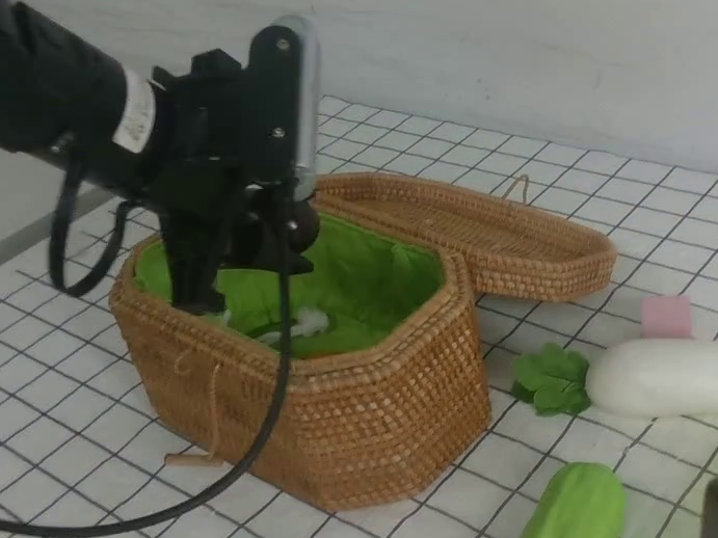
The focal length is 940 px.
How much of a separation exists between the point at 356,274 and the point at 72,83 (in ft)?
1.149

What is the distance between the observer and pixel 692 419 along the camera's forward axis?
0.633 meters

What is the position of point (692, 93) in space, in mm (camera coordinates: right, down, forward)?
(314, -165, 881)

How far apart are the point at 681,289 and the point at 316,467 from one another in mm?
350

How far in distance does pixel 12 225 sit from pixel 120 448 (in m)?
0.446

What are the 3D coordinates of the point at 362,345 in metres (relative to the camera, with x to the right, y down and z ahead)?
(0.002, 0.060, 0.740)

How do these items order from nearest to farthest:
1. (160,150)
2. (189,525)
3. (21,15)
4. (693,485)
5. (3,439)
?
(21,15) < (160,150) < (693,485) < (189,525) < (3,439)

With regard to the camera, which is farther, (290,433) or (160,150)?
(290,433)

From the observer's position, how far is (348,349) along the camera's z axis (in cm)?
74.3

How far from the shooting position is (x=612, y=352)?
0.642m

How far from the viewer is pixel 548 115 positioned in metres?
1.010

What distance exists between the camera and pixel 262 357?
22.88 inches

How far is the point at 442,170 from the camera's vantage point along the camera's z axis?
100.9cm

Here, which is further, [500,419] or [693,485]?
[500,419]

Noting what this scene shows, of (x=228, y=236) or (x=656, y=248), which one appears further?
(x=656, y=248)

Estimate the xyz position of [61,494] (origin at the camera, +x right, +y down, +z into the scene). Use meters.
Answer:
(-0.215, 0.165, 0.698)

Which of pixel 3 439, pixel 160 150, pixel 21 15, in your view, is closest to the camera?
pixel 21 15

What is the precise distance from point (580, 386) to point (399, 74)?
0.580 metres

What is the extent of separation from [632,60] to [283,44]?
1.784ft

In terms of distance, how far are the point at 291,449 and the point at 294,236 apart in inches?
5.94

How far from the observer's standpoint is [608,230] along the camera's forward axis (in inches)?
33.64

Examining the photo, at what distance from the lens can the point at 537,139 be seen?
40.55 inches

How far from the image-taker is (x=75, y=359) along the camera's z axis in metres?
0.840
